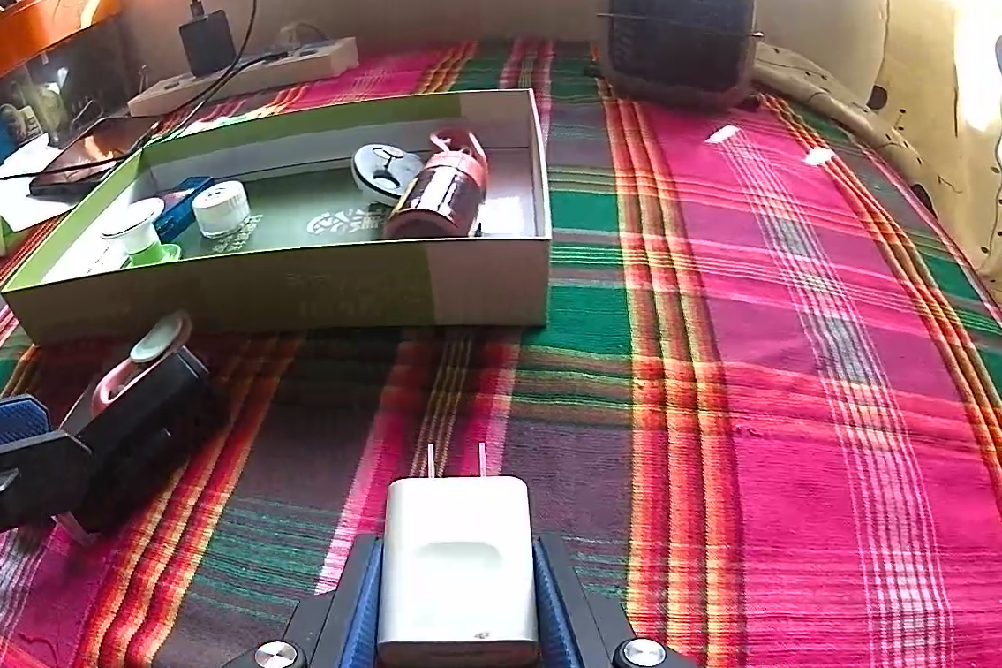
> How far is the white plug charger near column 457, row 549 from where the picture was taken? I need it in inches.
4.4
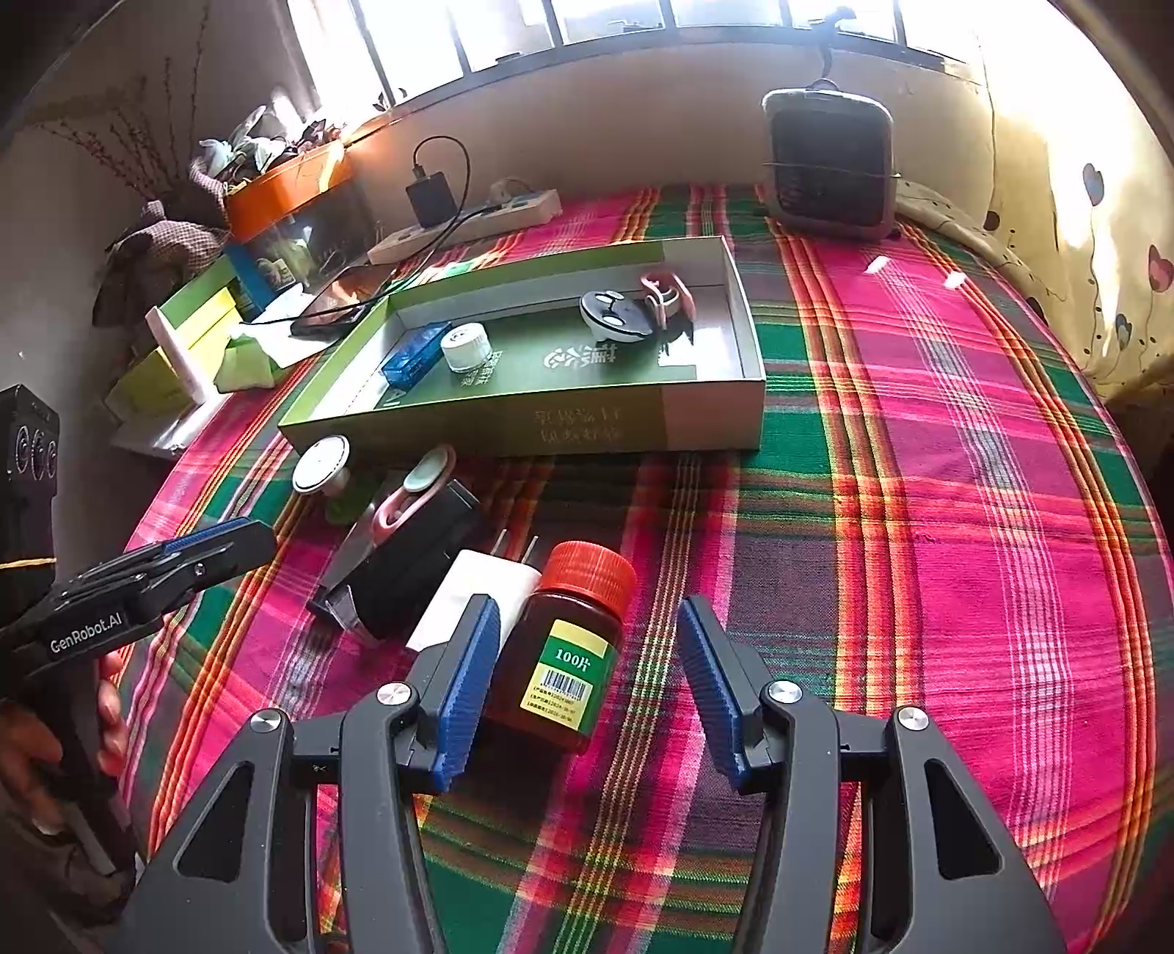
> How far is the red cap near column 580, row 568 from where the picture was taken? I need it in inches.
4.9
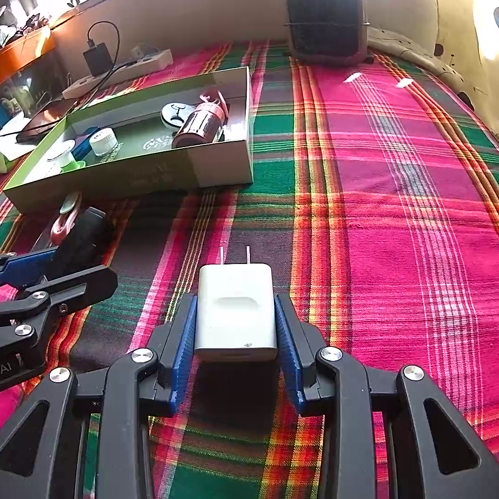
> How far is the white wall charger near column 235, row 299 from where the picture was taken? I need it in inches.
4.4
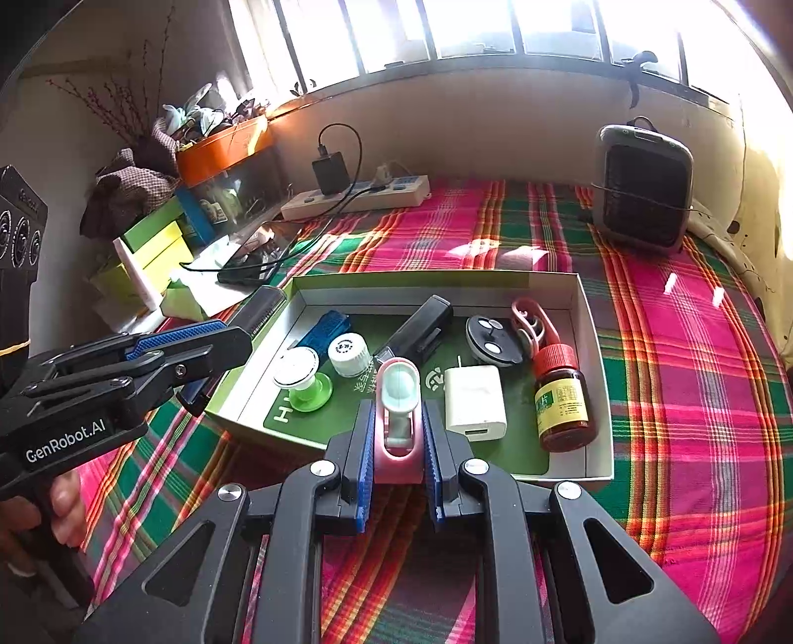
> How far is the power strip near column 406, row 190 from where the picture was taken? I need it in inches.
15.9
